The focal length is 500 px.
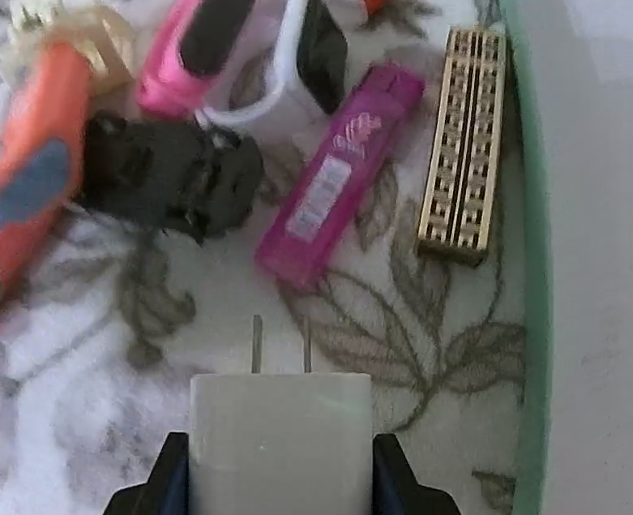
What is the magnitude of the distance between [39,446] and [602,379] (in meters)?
0.187

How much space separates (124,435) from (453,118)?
0.469ft

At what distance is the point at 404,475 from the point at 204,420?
0.044m

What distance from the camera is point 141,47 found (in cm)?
18.9

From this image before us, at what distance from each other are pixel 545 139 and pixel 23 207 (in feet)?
0.546

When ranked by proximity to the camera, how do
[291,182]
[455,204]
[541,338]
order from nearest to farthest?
1. [541,338]
2. [455,204]
3. [291,182]

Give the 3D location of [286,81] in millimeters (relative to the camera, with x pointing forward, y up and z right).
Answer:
(140, 52, -8)

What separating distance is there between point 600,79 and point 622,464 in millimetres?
129

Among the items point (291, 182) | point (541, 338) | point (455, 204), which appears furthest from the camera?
point (291, 182)

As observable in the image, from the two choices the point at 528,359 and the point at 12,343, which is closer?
the point at 528,359

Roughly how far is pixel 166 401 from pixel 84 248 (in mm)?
64

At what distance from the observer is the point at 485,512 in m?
0.123

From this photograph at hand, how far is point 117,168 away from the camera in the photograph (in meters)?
0.144

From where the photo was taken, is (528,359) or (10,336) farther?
(10,336)

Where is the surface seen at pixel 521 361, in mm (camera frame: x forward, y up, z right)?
(135, -29, 60)

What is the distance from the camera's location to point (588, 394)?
0.126 metres

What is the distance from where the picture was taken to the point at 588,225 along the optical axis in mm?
139

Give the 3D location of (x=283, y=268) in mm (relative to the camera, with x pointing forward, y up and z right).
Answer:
(143, -3, -9)

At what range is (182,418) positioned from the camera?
5.66 inches

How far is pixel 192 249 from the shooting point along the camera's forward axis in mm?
159

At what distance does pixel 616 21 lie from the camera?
0.518 ft

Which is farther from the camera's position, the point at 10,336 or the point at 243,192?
the point at 10,336

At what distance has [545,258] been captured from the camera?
4.47 inches
